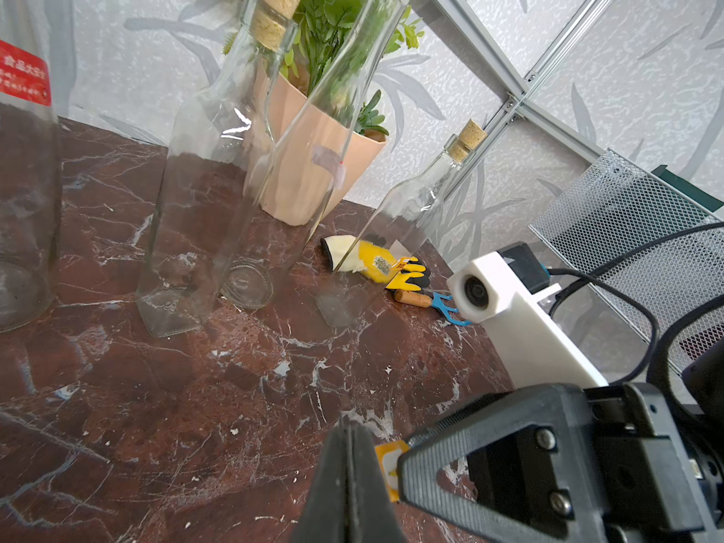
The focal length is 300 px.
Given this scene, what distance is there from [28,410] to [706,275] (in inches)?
32.17

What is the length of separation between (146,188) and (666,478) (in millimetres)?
498

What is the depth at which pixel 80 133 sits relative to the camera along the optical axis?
373 mm

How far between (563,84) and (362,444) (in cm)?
91.0

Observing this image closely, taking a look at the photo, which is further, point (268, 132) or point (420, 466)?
point (268, 132)

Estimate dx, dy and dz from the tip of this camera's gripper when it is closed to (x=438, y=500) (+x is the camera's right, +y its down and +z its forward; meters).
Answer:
(0.033, 0.031, 0.022)

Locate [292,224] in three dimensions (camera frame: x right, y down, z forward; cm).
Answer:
(-6.9, -4.3, 29.5)

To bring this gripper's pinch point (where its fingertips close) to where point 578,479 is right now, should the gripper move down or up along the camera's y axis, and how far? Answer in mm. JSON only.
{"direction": "down", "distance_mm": 27}

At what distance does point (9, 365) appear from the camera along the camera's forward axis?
0.200 metres

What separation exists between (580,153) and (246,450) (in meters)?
0.799

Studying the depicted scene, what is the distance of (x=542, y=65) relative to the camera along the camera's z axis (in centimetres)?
72.8

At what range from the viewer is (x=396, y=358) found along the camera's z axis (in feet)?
1.474

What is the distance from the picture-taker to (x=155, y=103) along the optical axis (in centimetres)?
43.4

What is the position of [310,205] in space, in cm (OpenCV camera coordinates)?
(-5.0, -5.9, 28.8)

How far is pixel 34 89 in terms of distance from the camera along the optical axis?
0.469 feet

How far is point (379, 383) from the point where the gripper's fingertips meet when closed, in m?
0.313

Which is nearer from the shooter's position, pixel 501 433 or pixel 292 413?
pixel 501 433

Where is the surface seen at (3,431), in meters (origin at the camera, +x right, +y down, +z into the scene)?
(-0.224, 0.094, 0.179)

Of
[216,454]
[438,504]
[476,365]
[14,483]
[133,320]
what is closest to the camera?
[438,504]

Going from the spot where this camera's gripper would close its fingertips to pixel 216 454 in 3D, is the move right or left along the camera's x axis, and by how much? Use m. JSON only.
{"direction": "left", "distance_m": 0.113}

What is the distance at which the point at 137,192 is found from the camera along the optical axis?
0.366m

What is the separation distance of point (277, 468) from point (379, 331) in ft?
0.791

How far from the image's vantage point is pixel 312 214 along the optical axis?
0.980 ft

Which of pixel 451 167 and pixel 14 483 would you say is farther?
pixel 451 167

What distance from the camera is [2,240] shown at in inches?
6.79

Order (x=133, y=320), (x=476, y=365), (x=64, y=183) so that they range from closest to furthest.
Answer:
1. (x=133, y=320)
2. (x=64, y=183)
3. (x=476, y=365)

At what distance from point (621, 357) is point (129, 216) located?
0.867 m
